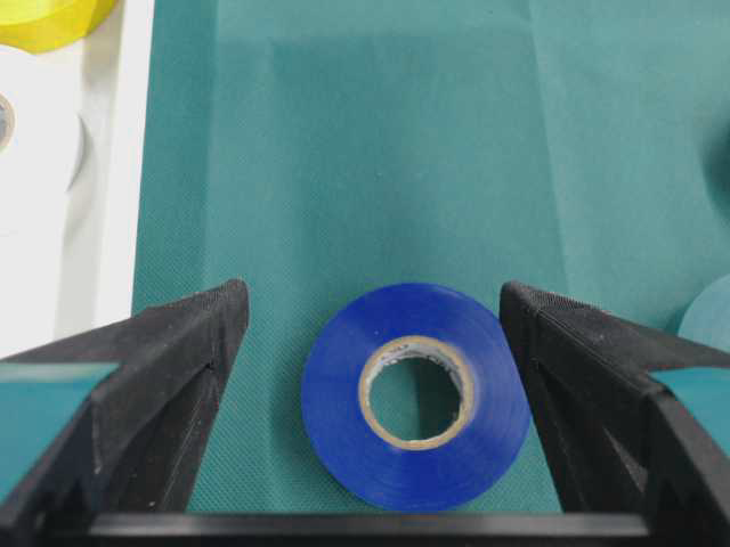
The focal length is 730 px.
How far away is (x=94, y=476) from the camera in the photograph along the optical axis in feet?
0.31

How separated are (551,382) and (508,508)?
0.12 metres

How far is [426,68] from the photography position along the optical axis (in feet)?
0.99

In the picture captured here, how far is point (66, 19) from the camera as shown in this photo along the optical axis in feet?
0.97

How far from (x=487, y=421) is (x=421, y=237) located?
7.7 cm

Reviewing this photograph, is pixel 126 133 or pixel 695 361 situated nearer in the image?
pixel 695 361

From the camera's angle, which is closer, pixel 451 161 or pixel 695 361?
pixel 695 361

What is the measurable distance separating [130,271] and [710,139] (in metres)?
0.23

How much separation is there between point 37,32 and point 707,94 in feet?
0.90

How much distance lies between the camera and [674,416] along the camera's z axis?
0.09 m

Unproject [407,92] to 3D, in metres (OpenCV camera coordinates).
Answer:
(0.022, -0.073, 0.299)

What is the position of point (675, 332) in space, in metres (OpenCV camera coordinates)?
(0.109, 0.021, 0.246)

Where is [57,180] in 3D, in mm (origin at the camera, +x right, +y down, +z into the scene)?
(-112, -34, 274)

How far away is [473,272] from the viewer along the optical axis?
10.62 inches

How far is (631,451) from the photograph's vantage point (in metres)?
0.10

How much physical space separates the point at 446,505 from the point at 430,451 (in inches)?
0.66

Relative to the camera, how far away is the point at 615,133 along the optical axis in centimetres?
29.0

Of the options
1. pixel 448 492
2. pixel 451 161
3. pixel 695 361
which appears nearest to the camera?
pixel 695 361

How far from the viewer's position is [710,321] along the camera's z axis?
0.800ft

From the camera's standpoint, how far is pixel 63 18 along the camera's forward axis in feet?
0.97

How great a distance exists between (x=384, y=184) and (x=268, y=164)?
4.7 centimetres

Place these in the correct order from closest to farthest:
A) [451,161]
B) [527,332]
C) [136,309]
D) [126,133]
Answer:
[527,332] < [126,133] < [136,309] < [451,161]
